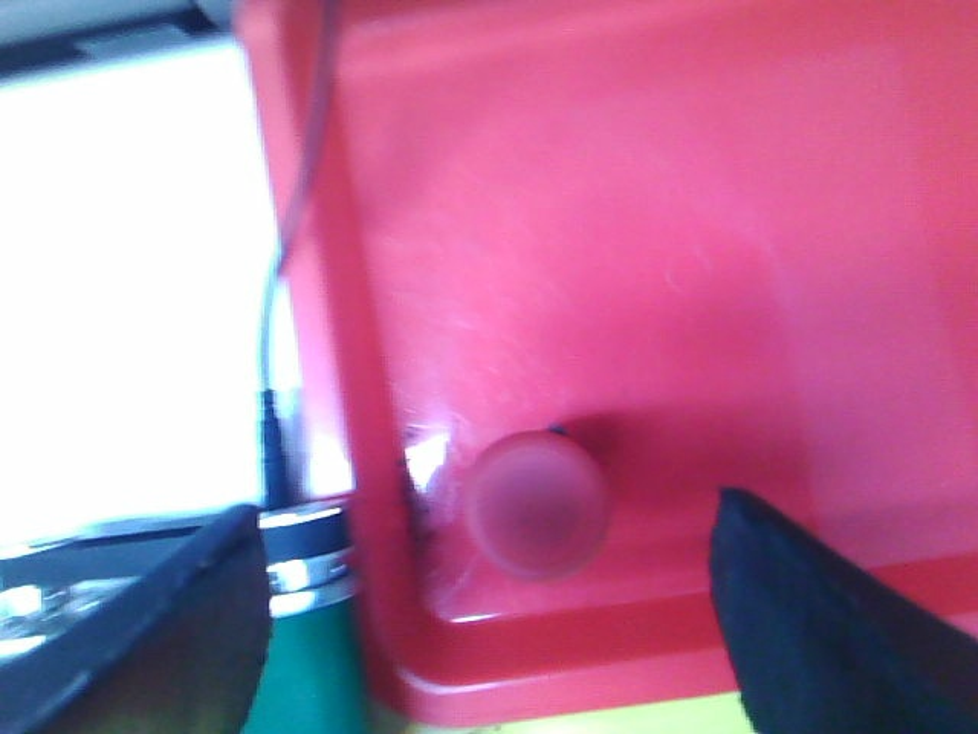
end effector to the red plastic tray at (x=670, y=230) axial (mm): 165
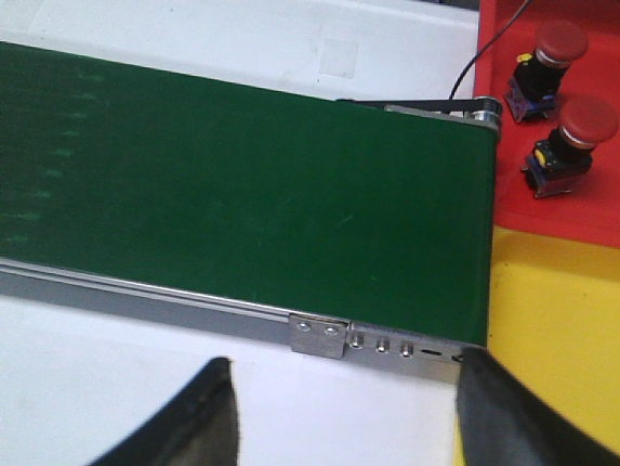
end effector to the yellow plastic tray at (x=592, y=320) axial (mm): 236
